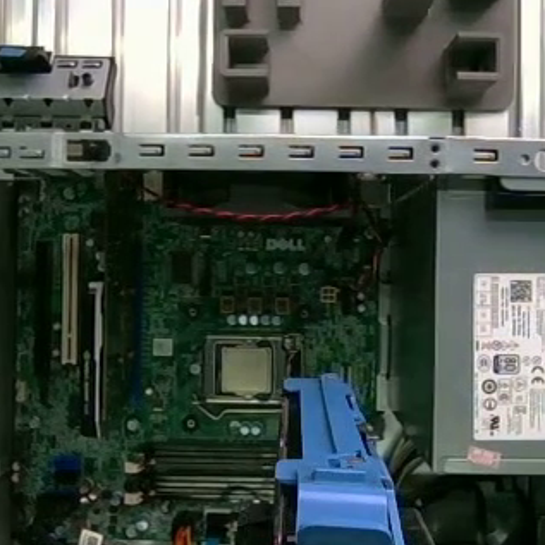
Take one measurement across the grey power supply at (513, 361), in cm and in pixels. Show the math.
Actual size ~ 12.9 cm
Edges: (511, 473), (516, 195)
Size in the image = sqrt((516 - 511)**2 + (473 - 195)**2) = 278 px
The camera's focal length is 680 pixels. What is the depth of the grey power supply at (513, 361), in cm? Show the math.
Distance = focal length * actual size / size in the image = 680 * 12.9 / 278 = 31.6 cm
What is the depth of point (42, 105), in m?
0.338
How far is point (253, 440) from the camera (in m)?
0.454
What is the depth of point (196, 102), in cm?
47.1
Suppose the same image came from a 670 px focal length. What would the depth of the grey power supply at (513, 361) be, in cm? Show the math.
Distance = focal length * actual size / size in the image = 670 * 12.9 / 278 = 31.1 cm
